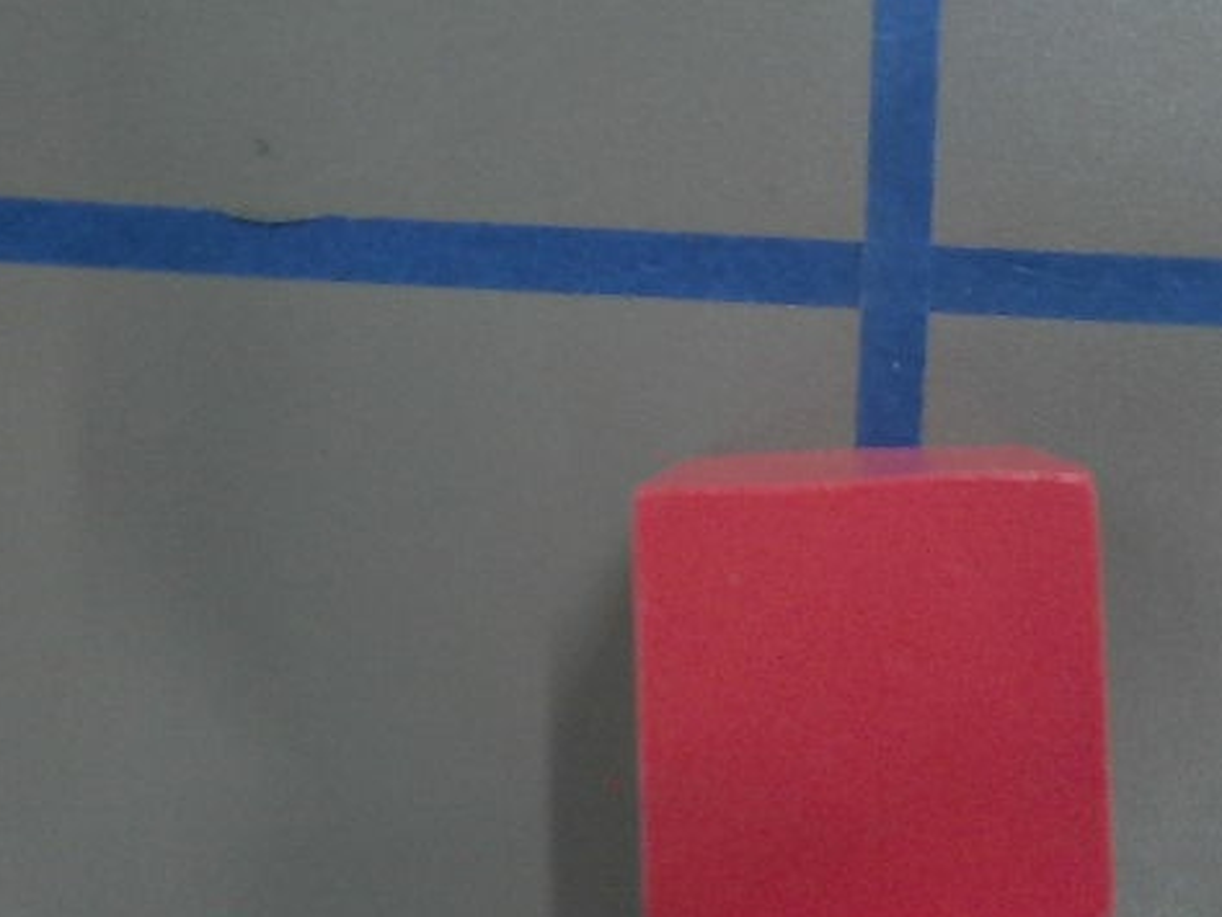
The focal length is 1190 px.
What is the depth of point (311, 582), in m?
0.18
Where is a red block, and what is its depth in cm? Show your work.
Position in the image: (874, 696)
Edge pixels: (640, 710), (1102, 692)
Apparent size = sqrt((1102 - 640)^2 + (710 - 692)^2) = 462 px
Real size: about 5.0 cm
Depth = focal length * real size / apparent size = 1190 * 5.0 / 462 = 12.9 cm
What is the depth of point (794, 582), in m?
0.13
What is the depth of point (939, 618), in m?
0.13
